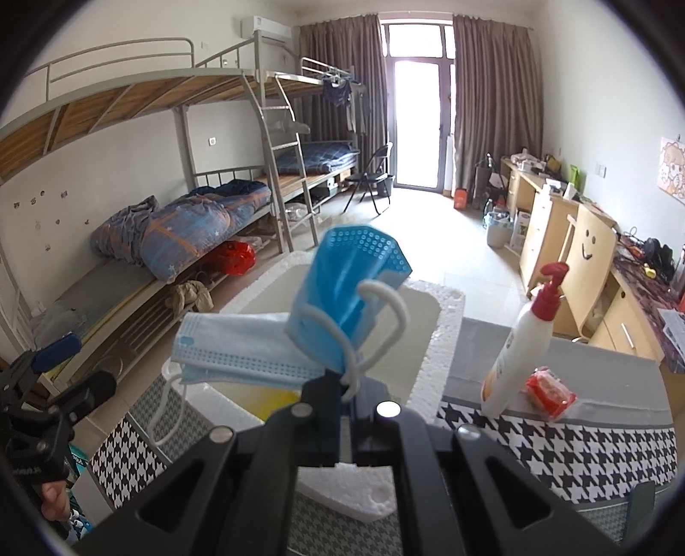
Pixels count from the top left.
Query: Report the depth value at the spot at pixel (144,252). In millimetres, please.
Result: Approximately 1027 millimetres.
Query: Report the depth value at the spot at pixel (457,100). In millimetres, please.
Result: Approximately 2470 millimetres.
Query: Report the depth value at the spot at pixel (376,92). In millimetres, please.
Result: Approximately 2740 millimetres.
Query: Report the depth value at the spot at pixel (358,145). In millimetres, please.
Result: Approximately 3233 millimetres.
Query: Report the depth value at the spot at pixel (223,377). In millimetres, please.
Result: Approximately 118 millimetres.
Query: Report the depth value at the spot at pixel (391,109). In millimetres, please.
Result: Approximately 2889 millimetres.
